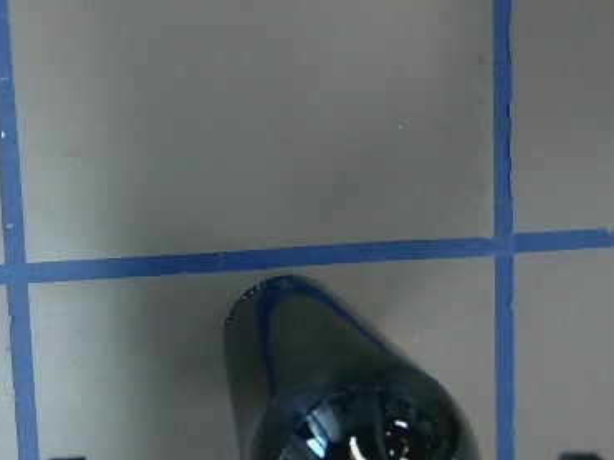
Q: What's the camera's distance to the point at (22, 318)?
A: 36.7 centimeters
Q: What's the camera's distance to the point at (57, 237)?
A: 36.4 centimeters
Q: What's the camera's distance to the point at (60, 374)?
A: 37.3 centimeters
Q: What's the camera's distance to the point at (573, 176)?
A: 39.6 centimeters
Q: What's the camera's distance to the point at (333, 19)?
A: 36.8 centimeters
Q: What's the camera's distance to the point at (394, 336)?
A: 39.4 centimeters
